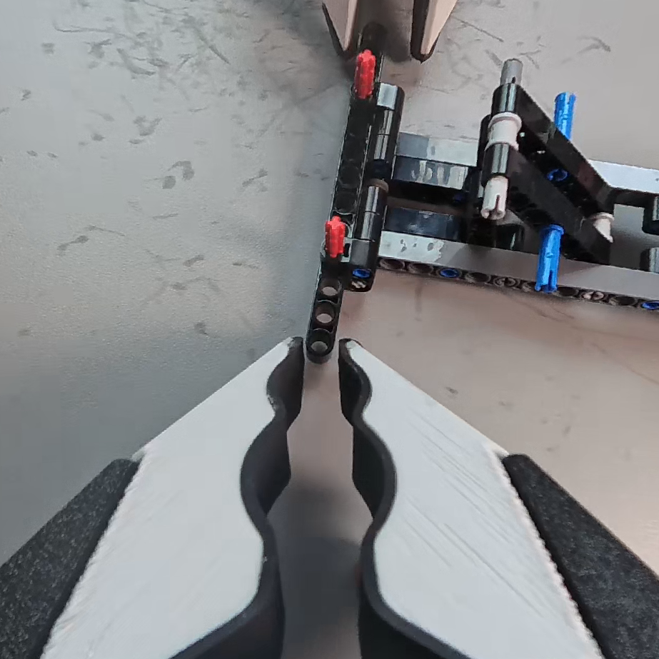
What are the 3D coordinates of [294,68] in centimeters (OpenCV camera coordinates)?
(-1.1, -7.8, 18.9)

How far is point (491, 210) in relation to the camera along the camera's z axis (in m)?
0.134

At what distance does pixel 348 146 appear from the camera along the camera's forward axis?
0.168 m

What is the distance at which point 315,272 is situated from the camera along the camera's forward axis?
16.8cm

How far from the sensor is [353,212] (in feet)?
0.529

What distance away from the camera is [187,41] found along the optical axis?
0.187 meters

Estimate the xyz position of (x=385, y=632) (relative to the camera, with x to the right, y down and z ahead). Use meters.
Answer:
(0.007, 0.038, 0.067)

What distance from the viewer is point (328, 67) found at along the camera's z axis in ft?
0.625

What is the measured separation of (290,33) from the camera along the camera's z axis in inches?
7.58

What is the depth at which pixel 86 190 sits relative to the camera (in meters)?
0.167

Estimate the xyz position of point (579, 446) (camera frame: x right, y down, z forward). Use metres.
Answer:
(0.071, 0.035, 0.161)

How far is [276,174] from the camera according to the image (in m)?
0.176
